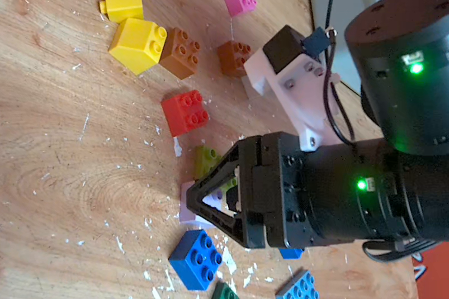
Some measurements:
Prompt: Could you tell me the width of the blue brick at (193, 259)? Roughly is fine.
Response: 37 millimetres

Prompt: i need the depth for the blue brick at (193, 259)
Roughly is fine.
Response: 294 millimetres

